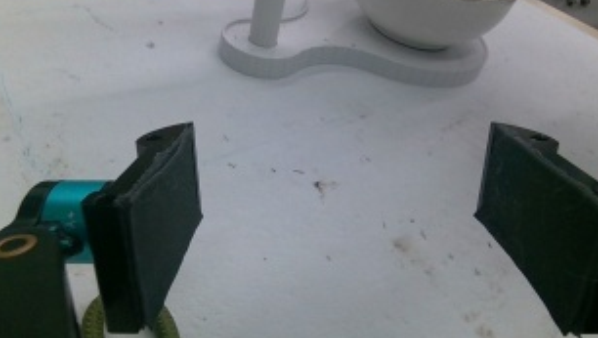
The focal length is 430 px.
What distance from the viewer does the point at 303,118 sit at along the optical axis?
0.870ft

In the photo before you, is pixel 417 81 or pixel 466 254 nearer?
pixel 466 254

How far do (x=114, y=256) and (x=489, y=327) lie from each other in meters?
0.170

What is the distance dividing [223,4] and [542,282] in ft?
1.089

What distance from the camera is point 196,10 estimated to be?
0.335 m

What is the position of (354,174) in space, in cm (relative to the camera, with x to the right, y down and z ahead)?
(3.1, 0.3, 23.8)

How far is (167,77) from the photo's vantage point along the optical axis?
0.264 m

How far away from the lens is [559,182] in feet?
0.263

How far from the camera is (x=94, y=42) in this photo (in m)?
0.274

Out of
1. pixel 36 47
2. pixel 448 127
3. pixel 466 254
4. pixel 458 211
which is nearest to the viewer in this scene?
pixel 466 254

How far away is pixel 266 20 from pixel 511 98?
0.213 meters

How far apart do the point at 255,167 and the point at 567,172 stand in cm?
16.3

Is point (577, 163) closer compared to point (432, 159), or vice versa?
point (432, 159)

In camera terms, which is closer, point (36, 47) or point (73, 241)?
point (73, 241)

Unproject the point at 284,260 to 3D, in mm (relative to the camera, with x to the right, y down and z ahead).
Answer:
(-6, 40, 189)

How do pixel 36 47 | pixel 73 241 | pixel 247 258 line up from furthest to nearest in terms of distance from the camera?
pixel 36 47 → pixel 247 258 → pixel 73 241

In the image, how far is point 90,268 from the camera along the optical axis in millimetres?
166

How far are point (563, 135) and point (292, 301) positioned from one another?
0.873 ft

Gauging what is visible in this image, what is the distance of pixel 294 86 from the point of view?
28.8cm

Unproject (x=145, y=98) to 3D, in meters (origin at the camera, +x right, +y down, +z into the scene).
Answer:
(-0.089, -0.041, 0.245)

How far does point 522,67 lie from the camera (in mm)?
399

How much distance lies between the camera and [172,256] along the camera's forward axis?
0.293 ft
